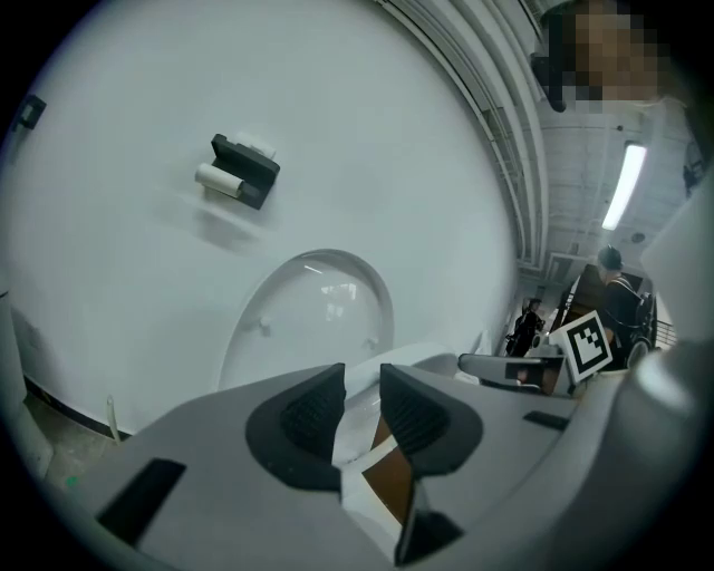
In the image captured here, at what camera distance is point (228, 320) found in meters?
0.38

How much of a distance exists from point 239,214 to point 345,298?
1.114ft

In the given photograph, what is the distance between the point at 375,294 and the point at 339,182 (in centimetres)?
36.8

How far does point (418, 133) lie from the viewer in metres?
0.61

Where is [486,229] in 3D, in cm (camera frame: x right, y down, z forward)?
(111.7, -49.5, 123.3)

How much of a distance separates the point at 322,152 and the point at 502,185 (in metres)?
2.19

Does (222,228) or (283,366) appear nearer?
(283,366)

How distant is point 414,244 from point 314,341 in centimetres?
60.2

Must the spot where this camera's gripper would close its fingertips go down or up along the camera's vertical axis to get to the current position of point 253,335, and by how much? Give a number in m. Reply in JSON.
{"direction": "down", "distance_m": 0.026}

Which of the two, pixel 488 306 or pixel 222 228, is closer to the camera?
pixel 222 228

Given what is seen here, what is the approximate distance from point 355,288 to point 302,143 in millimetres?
444

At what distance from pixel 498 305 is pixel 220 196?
2877 mm

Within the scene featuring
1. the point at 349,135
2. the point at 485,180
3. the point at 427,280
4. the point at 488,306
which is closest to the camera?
the point at 349,135

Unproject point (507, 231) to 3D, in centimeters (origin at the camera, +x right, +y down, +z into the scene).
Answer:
(189.5, -69.7, 170.3)

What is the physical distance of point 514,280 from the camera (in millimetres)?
2613

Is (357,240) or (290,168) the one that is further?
(357,240)

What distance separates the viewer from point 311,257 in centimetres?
28.7

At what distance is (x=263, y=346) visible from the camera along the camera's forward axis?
0.25 m

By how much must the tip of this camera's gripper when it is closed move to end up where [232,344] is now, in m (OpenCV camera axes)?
(-0.187, 0.029, 0.088)

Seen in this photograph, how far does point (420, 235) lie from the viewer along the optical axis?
2.399 ft

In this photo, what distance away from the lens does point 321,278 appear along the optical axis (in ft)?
1.04

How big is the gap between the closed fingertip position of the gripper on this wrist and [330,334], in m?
0.24

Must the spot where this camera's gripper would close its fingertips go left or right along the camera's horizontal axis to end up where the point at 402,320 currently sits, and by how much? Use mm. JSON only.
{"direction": "right", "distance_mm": 196}

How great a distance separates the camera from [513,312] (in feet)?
9.54

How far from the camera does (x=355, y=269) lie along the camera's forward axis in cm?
35.3

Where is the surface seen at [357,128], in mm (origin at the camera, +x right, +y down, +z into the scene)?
(-7, -543, 458)

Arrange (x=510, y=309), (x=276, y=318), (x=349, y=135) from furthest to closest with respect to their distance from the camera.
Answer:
(x=510, y=309) > (x=349, y=135) > (x=276, y=318)
